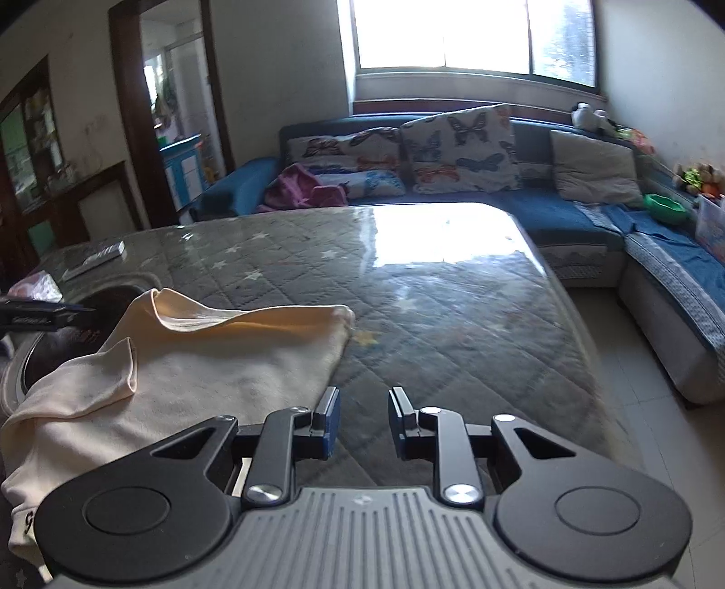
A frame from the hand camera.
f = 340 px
Please estimate how far the garment located at (218, 363) lies from the spot at (236, 191). Measure in m. 1.17 m
the depth at the spot at (236, 191) (m)? 1.24 m
For the spot at (175, 149) and the garment located at (218, 363), how much farther from the camera is the first (m)? 2.18 m
For this image, determine the depth of the table located at (453, 290). Measure in m. 0.34 m
The spot at (153, 89) and the spot at (414, 107): which one is nearer to the camera? the spot at (414, 107)
Determine the distance from the table located at (453, 290) to the spot at (394, 36). Measure in m. 2.58 m
